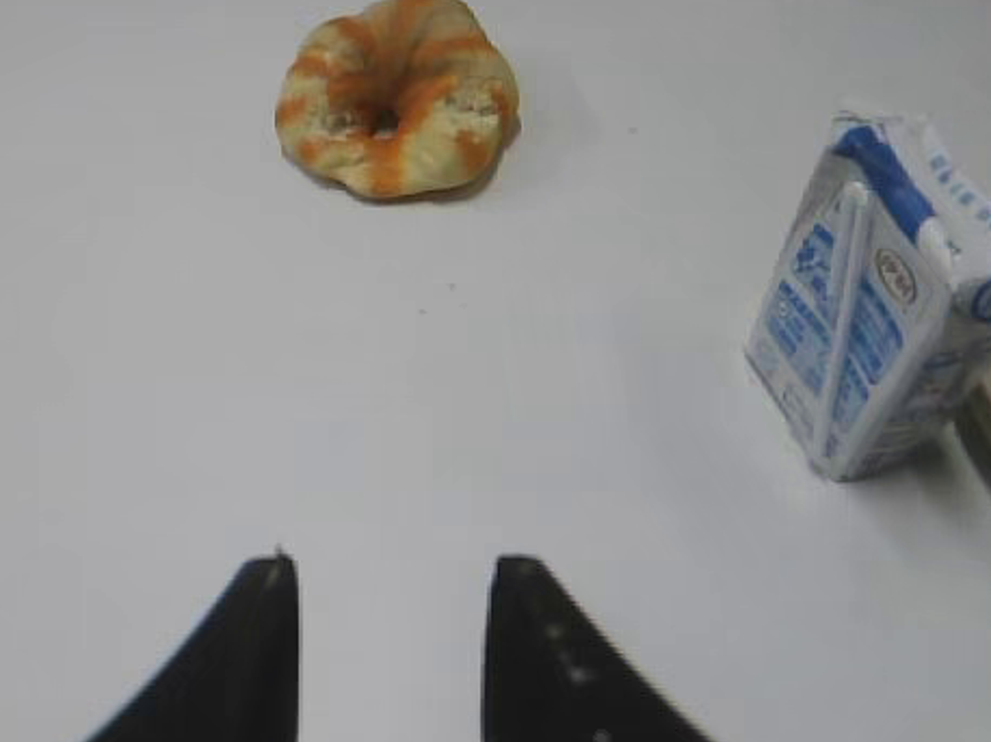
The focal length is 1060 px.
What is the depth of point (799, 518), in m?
0.346
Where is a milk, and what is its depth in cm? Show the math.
Position in the image: (888, 295)
Edge pixels: (779, 251), (989, 363)
Apparent span = √((989 − 779)² + (363 − 251)²) = 238 px
Real span ≈ 6.8 cm
Distance = focal length × real span ÷ apparent span = 1060 × 6.8 ÷ 238 = 30.3 cm
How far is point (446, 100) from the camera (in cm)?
42.4
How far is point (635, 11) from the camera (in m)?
0.515
